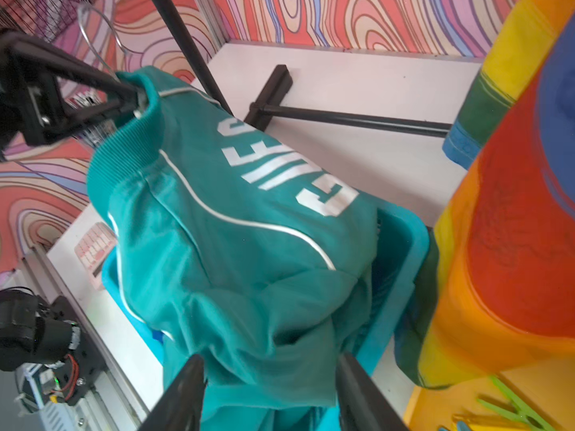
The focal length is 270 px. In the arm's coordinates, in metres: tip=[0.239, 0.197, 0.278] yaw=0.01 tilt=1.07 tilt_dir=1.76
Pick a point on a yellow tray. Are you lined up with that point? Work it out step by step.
Yellow tray: at (563, 392)
Where the gripper would land if lowered straight down: (339, 395)
Error right in the picture ≈ 0.204 m
Error up in the picture ≈ 0.003 m
Picture right, in the arm's axes = (cos(yaw), sin(yaw)) = (cos(0.01), sin(0.01)) = (1.000, 0.010)
Picture up, in the arm's axes = (-sin(yaw), cos(yaw)) = (-0.010, 1.000)
Move = error right × picture right + error up × picture up = 0.204 × (1.000, 0.010) + 0.003 × (-0.010, 1.000) = (0.204, 0.005) m
New position = tip + move = (0.239, 0.197) + (0.204, 0.005) = (0.443, 0.202) m
Distance to move = √(0.204² + 0.005²) = 0.204 m
Lined up (within 0.02 m)? 0.204 ≥ 0.02, so no
